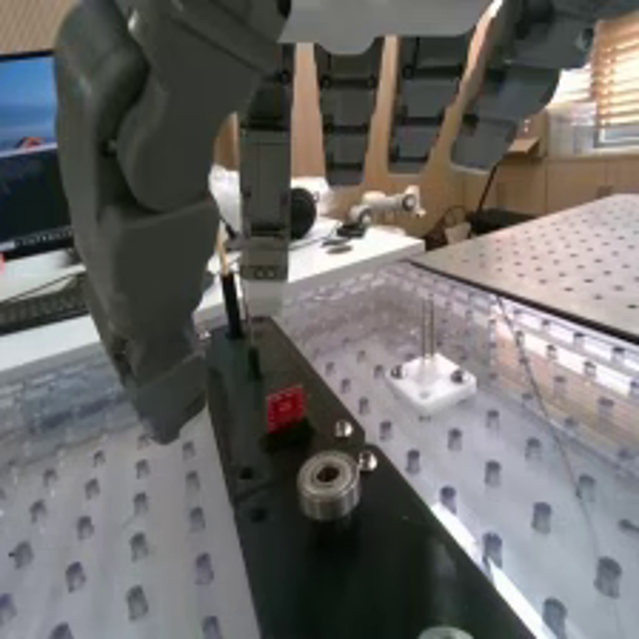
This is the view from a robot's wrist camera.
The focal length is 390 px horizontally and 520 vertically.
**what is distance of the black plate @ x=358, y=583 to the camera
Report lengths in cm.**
Looks like 12.9 cm.

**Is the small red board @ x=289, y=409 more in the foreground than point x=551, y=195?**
yes

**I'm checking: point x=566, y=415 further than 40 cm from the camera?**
no

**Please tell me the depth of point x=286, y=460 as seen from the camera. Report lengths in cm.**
18.7 cm from the camera.

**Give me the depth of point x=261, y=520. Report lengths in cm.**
That's 16.2 cm.

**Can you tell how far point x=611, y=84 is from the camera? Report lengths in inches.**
The camera is 95.1 in from point x=611, y=84.

